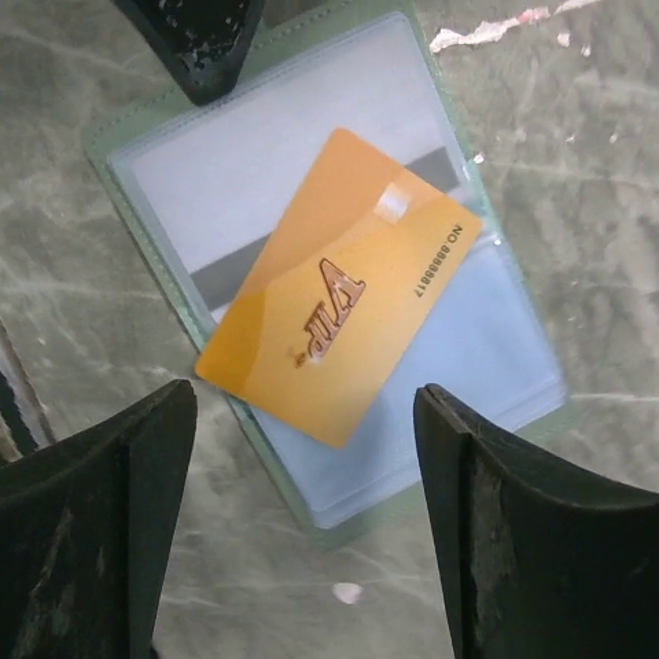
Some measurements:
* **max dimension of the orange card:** 9 cm
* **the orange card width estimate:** 5 cm
